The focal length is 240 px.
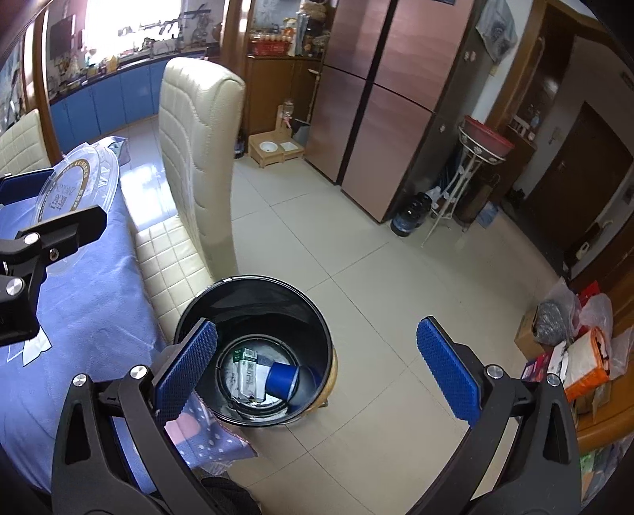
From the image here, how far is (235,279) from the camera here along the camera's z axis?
35.2 cm

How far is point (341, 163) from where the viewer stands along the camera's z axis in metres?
1.534

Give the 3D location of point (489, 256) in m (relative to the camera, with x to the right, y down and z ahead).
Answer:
(1.392, 0.012, 1.613)

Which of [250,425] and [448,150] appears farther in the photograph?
[448,150]

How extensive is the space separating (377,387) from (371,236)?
0.870 metres

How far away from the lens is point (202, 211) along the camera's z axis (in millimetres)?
335

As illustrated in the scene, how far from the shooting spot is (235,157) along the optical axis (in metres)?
1.689

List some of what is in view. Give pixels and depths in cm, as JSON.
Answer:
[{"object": "black bin", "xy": [254, 345], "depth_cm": 51.1}, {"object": "white packet", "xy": [248, 374], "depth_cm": 44.2}]

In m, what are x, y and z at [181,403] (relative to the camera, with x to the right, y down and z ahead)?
(-0.049, 0.054, 0.067)

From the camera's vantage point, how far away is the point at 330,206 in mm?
1553

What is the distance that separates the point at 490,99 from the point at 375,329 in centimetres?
158.8

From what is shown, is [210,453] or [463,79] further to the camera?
[463,79]

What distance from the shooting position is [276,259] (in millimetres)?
1226

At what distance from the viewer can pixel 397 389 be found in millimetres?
920

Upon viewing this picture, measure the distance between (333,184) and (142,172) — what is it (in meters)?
1.529

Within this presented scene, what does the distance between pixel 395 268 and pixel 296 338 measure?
1.004 meters

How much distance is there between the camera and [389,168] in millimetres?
1260
